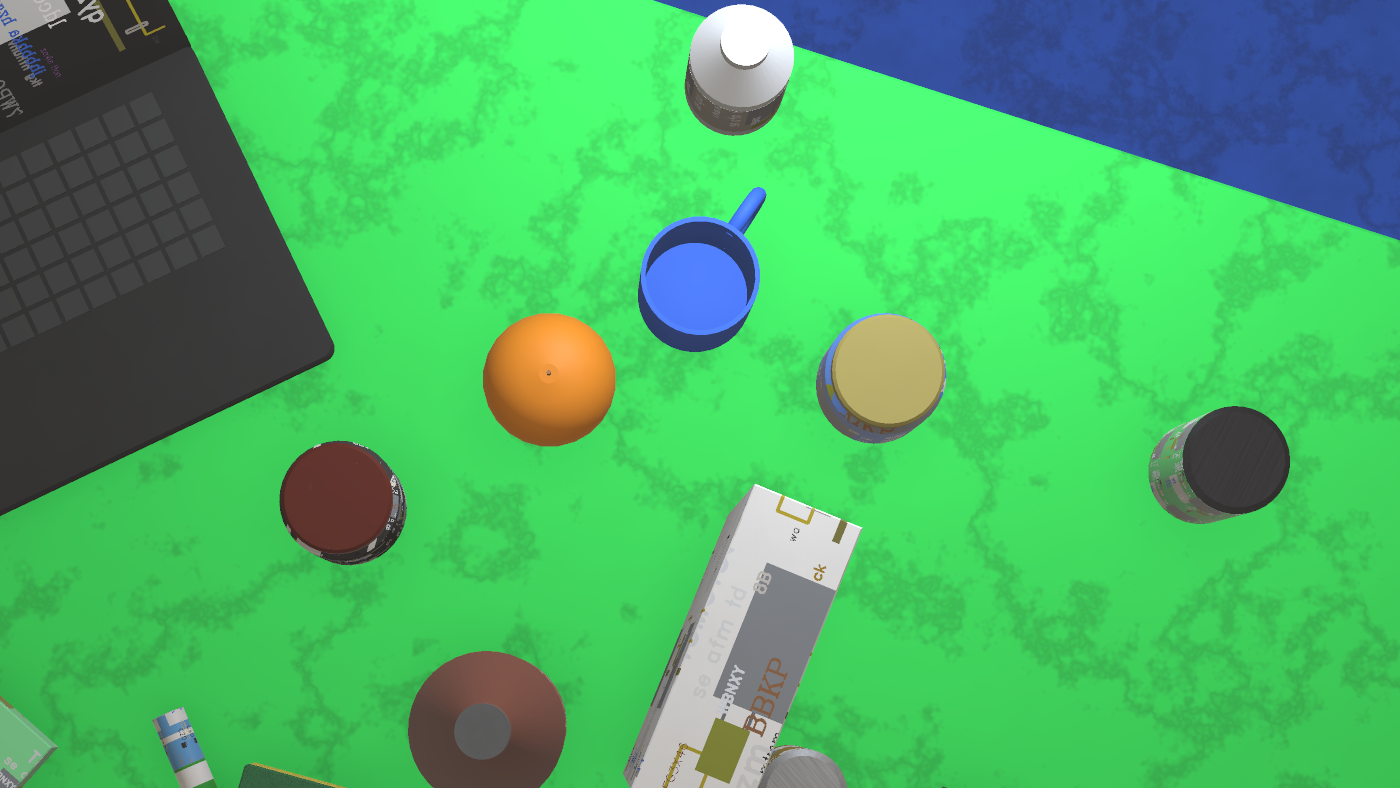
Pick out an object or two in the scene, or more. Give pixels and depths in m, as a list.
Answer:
- bottle [487,723]: 1.658 m

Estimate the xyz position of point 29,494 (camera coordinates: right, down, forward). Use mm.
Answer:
(-424, 64, 1957)

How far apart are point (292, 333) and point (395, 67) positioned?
0.186 meters

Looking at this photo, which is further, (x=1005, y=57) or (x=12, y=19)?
(x=1005, y=57)

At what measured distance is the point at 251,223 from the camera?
1.979m

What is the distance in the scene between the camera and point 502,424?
1.939 m

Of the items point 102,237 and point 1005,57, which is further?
point 1005,57

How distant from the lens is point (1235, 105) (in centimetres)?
290.6

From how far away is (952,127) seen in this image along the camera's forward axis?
2.014 m

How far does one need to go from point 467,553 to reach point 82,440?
254 millimetres

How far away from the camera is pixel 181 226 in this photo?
197.6cm

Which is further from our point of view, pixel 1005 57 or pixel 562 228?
pixel 1005 57

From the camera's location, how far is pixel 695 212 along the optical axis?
6.570 feet

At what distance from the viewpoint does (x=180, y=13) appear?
6.568 ft

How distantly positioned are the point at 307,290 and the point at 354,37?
0.555 feet

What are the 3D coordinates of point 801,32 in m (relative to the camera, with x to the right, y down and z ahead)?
(0.095, -0.338, 2.896)

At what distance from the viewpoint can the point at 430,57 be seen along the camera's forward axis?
2.005 meters

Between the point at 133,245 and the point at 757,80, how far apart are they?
41.6cm
